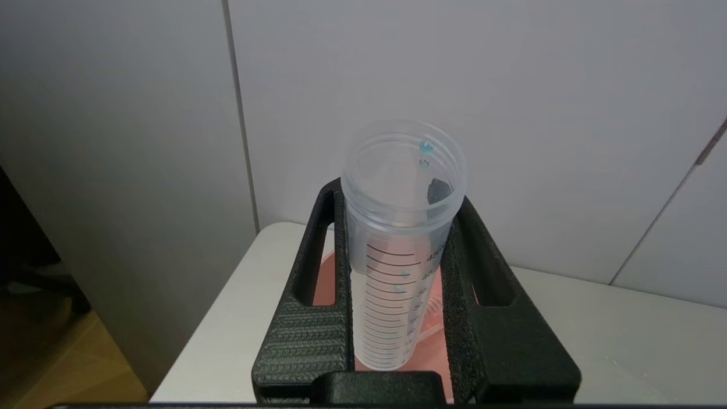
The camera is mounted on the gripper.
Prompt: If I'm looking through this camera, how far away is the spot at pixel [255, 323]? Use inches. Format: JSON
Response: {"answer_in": 14}

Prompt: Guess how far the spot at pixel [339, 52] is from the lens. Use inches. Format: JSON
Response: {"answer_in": 12}

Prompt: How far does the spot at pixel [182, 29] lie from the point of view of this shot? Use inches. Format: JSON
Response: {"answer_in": 13}

